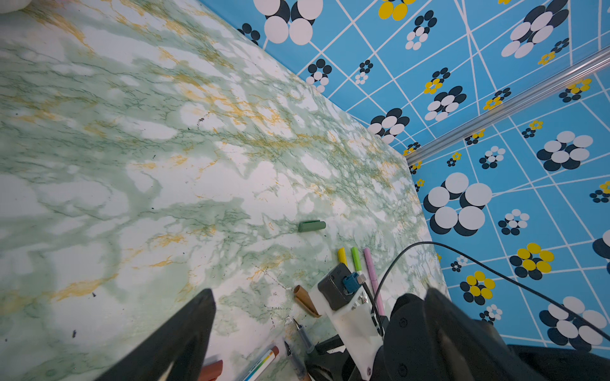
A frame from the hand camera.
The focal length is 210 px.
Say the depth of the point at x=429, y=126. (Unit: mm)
815
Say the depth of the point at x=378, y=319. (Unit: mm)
242
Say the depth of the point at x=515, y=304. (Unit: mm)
608
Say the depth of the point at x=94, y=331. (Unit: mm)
170
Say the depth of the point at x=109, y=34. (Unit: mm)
266
